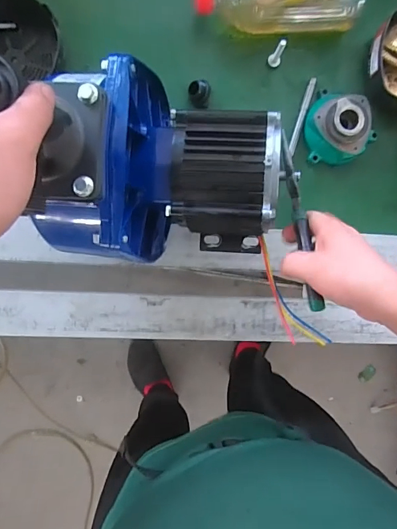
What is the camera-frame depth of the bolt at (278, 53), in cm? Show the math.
Edge pixels: (287, 40), (268, 65)
Real size across the line of sight ≈ 4.4 cm
Size in pixels = √((287 − 268)² + (65 − 40)²) = 31 px
Focal length ≈ 410 px
Distance = focal length × real size / size in pixels = 410 × 4.4 / 31 = 58.2 cm
